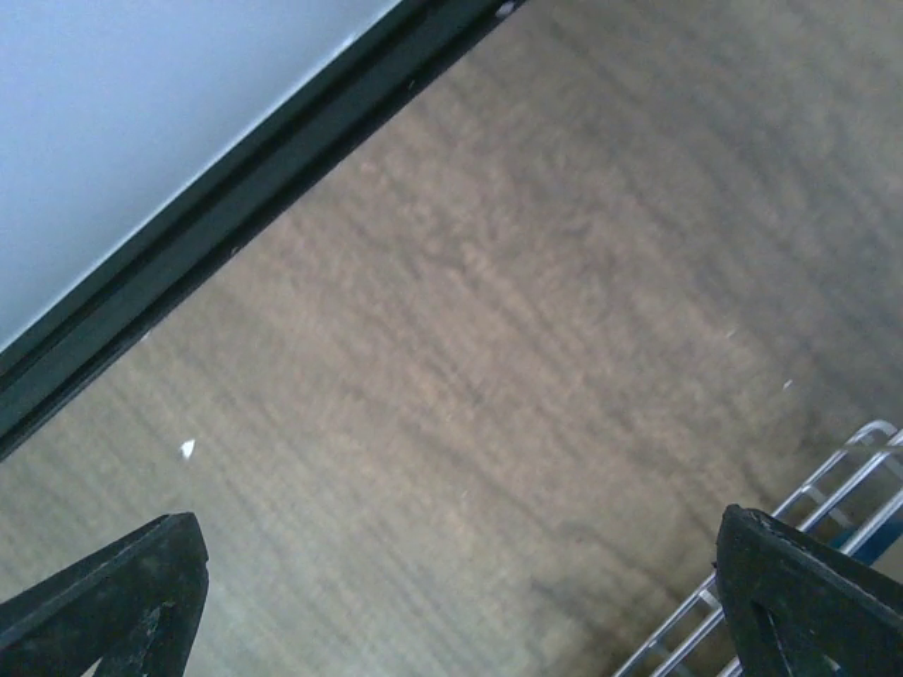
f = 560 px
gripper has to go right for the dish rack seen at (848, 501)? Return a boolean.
true
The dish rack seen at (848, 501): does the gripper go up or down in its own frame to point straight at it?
down
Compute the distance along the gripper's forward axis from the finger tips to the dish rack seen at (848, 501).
about 12.3 centimeters
